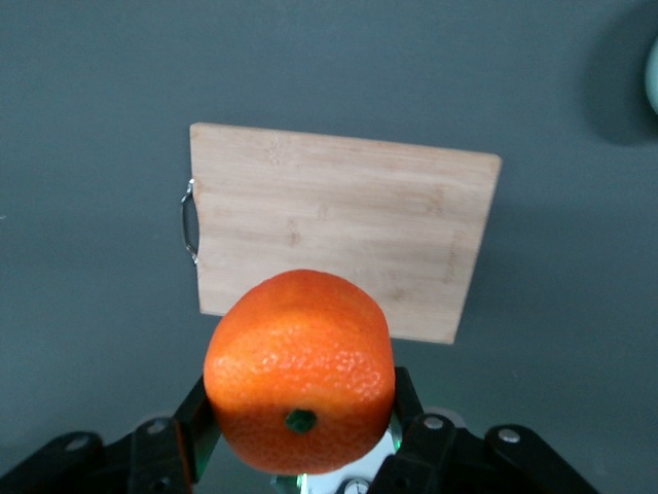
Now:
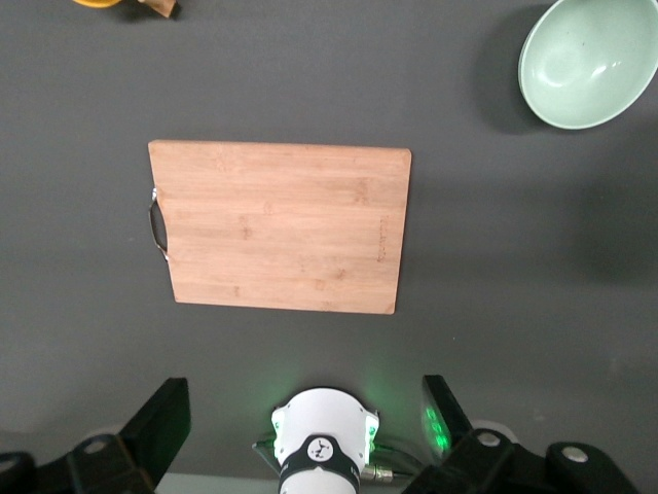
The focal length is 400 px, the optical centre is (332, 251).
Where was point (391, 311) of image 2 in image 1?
[450, 341]
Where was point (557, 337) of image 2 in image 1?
[638, 383]
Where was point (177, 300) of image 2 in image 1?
[202, 310]
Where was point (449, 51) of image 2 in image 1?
[564, 41]
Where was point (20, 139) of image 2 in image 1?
[38, 110]
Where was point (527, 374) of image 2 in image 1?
[596, 422]
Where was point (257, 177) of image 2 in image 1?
[315, 175]
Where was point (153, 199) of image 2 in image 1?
[188, 191]
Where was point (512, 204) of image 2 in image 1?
[609, 227]
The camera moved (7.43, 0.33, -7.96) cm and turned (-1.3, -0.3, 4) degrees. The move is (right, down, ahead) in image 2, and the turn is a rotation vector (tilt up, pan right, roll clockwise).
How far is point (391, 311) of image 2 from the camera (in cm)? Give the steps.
In image 1: (450, 341)
Lens distortion: small
With the camera's turn undone = (450, 341) rotated by (1.3, 0.3, -4) degrees = (457, 323)
Shift in x = 457 - 391 = 66 px
Pixels from centre = 457 - 332 = 125 px
Depth = (focal length * move right - pixels from centre * move ahead) / shift = (400 * 7.43 - 125 * (-7.96)) / 66 = (2972 - (-995)) / 66 = 3967 / 66 = 60.1 cm
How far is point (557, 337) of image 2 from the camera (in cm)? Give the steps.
In image 1: (638, 383)
Lens distortion: small
With the camera's turn undone = (638, 383) rotated by (1.3, 0.3, -4) degrees = (647, 352)
Shift in x = 647 - 557 = 90 px
Pixels from centre = 647 - 332 = 315 px
Depth = (focal length * move right - pixels from centre * move ahead) / shift = (400 * 7.43 - 315 * (-7.96)) / 90 = (2972 - (-2507.4)) / 90 = 5479.4 / 90 = 60.9 cm
